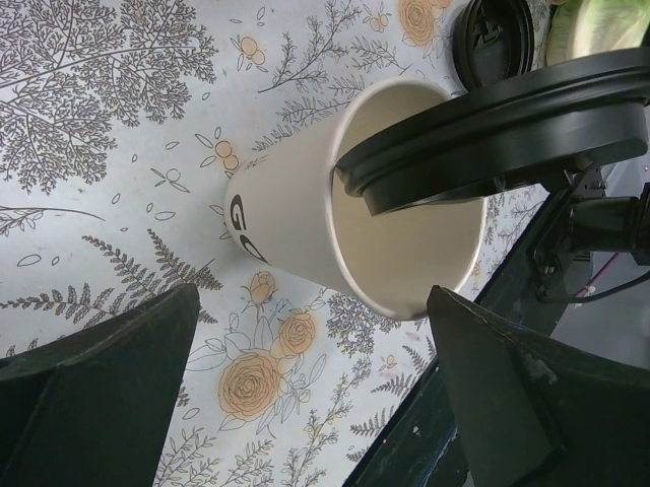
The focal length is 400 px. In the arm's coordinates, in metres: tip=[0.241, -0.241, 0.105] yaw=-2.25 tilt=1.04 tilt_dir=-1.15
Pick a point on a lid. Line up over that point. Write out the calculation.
Lid: at (488, 132)
Going straight down, the gripper lands at: (313, 295)
Offset right in the picture ≈ -0.005 m, ignoring height (the point only appears right of the landing spot because of the viewpoint)
Offset up in the picture ≈ 0.043 m
Picture right, in the arm's axes = (cos(yaw), sin(yaw)) = (cos(-2.25), sin(-2.25)) = (-0.628, -0.778)
Picture up, in the arm's axes = (-sin(yaw), cos(yaw)) = (0.778, -0.628)
Move = offset right × picture right + offset up × picture up = -0.005 × (-0.628, -0.778) + 0.043 × (0.778, -0.628) = (0.037, -0.023) m
New position = tip + move = (0.241, -0.241) + (0.037, -0.023) = (0.278, -0.264) m
Length of the move = √(0.037² + (-0.023)²) = 0.044 m
Lined up already (within 0.02 m)? 0.044 ≥ 0.02, so no
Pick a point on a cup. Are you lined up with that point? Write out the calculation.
Cup: at (289, 193)
Going straight down, the gripper lands at: (313, 295)
Offset right in the picture ≈ -0.012 m
Offset up in the picture ≈ 0.037 m
Picture right, in the arm's axes = (cos(yaw), sin(yaw)) = (cos(-2.25), sin(-2.25)) = (-0.628, -0.778)
Picture up, in the arm's axes = (-sin(yaw), cos(yaw)) = (0.778, -0.628)
Move = offset right × picture right + offset up × picture up = -0.012 × (-0.628, -0.778) + 0.037 × (0.778, -0.628) = (0.036, -0.014) m
New position = tip + move = (0.241, -0.241) + (0.036, -0.014) = (0.277, -0.255) m
Length of the move = √(0.036² + (-0.014)²) = 0.039 m
Lined up (within 0.02 m)? 0.039 ≥ 0.02, so no
